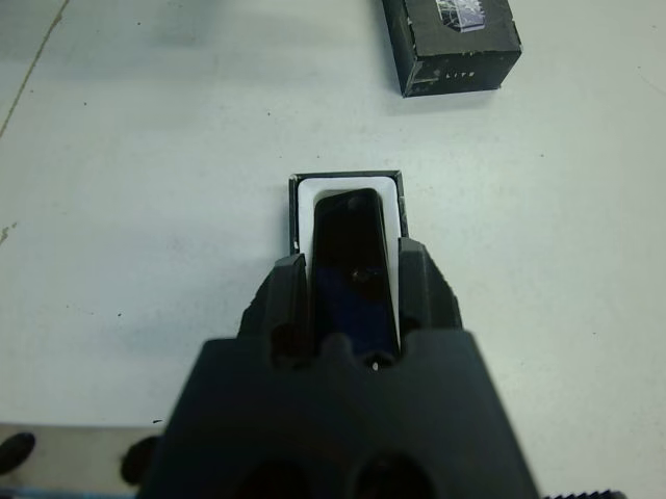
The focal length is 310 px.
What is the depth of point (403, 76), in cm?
16.4
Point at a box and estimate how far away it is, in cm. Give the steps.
Location: (454, 46)
Edge pixels: (392, 48), (518, 38)
Size in the image = sqrt((518 - 392)^2 + (48 - 38)^2) = 126 px
Real size: about 6.3 cm
Depth = focal length * real size / size in the image = 310 * 6.3 / 126 = 15.5 cm
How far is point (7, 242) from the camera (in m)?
0.146
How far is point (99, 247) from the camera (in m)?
0.147
